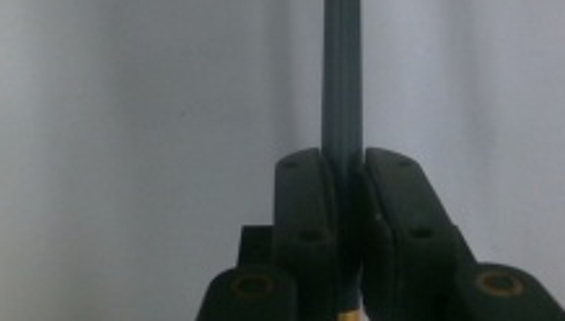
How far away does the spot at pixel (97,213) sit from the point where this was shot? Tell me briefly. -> It's roughly 6.6 inches from the lens.
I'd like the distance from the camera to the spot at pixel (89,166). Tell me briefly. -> Around 6.6 inches.
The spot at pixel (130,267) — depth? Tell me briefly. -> Looks like 6.5 inches.
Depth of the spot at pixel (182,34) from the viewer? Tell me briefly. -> It's about 6.6 inches away.
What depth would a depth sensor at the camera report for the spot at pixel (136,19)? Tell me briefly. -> Around 6.6 inches.
